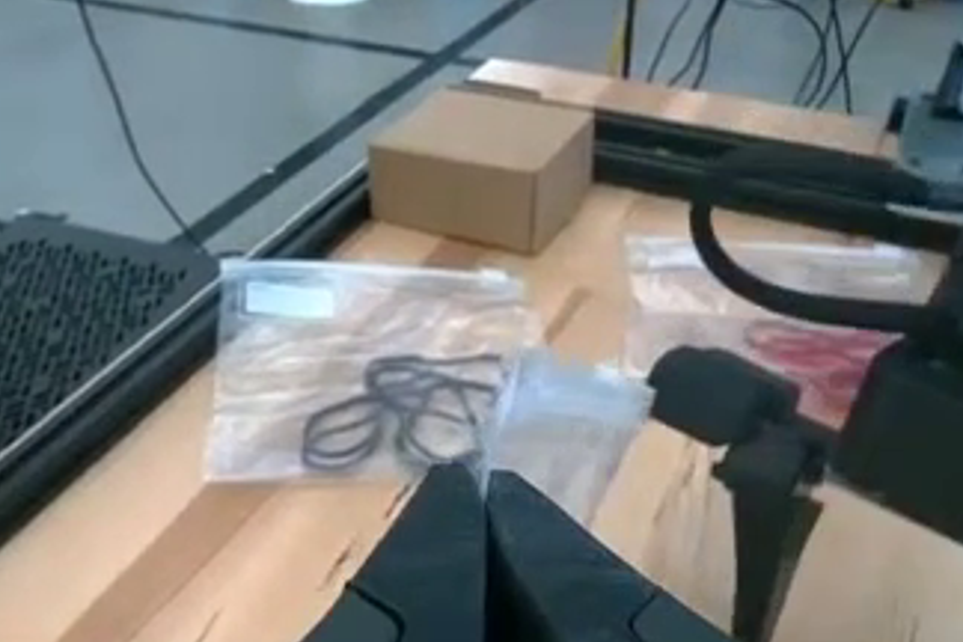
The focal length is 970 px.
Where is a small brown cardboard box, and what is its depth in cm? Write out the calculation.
Pixel: (482, 161)
Endpoints: (369, 147), (586, 187)
Size in the image = √((586 - 369)² + (187 - 147)²) = 221 px
True size ≈ 13.4 cm
Distance = focal length × true size / size in the image = 970 × 13.4 / 221 = 58.8 cm
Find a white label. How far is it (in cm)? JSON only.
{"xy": [271, 298], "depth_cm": 49.5}
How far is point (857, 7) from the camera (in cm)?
332.6
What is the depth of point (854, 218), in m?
0.561
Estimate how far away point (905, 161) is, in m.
0.589
